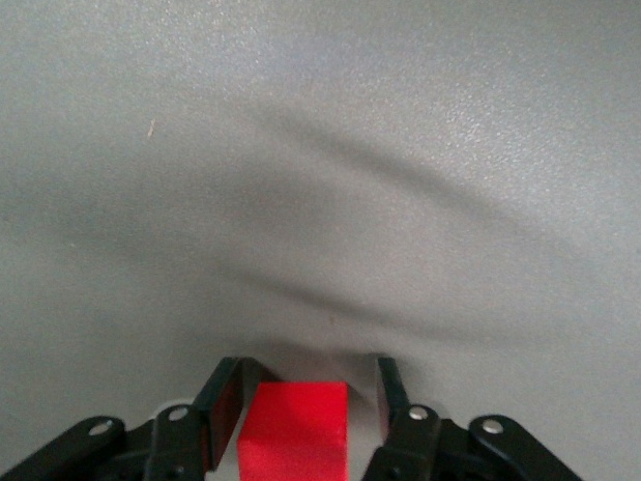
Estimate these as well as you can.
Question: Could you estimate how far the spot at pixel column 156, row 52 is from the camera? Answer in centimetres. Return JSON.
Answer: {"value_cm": 13.8}

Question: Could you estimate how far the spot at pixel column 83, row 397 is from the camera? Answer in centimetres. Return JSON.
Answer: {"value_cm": 16.0}

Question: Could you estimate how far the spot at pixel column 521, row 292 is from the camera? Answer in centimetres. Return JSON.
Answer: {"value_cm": 14.6}

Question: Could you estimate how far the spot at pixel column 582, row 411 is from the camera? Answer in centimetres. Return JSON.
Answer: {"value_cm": 15.2}

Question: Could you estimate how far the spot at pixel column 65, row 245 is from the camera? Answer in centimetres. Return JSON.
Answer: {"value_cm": 15.0}

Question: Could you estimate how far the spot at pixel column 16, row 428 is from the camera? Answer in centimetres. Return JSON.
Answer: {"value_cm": 16.3}

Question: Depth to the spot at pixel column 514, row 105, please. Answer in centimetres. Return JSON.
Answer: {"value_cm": 13.6}

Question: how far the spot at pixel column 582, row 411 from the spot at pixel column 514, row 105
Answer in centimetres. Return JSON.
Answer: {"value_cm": 11.9}

